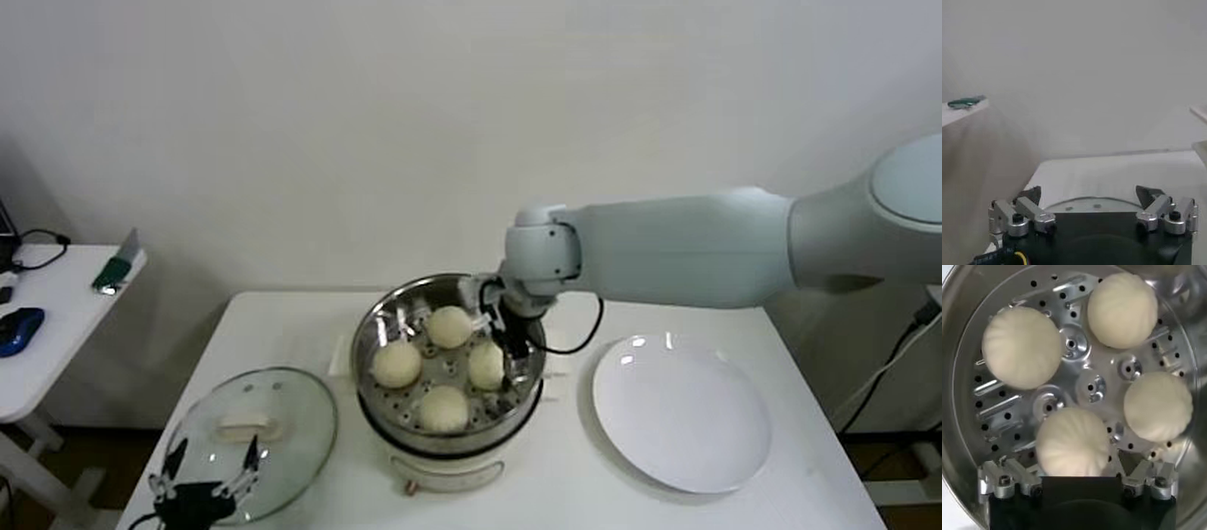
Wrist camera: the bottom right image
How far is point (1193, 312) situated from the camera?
10.31 inches

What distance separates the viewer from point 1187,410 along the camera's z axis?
234mm

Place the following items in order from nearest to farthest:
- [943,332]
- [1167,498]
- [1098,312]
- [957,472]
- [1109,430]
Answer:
1. [1167,498]
2. [943,332]
3. [957,472]
4. [1098,312]
5. [1109,430]

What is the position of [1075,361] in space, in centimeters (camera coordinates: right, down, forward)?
(0.1, -3.8, 25.5)

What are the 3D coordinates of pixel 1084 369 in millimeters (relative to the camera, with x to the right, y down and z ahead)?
(10, -30, 257)

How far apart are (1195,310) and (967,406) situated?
257 millimetres

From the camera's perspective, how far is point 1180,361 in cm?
28.6

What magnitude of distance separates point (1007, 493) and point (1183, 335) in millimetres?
259

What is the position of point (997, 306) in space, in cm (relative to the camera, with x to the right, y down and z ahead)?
(-7.8, -9.1, 23.3)

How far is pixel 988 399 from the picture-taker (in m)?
0.231

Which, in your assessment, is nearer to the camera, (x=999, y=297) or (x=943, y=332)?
(x=943, y=332)

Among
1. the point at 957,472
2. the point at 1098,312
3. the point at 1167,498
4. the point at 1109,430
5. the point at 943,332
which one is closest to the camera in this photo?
the point at 1167,498

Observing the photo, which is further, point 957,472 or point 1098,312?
point 1098,312

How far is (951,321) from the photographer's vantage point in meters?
0.178

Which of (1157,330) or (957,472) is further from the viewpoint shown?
(1157,330)

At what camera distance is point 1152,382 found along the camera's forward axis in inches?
9.51

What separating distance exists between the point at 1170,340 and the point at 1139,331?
0.068 meters

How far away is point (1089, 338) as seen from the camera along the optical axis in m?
0.260

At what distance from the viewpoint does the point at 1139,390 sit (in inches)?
9.64

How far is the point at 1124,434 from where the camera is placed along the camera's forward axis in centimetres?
26.6

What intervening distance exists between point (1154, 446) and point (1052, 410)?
0.125m

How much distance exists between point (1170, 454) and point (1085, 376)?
13.5 centimetres

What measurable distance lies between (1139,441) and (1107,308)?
14.8 cm
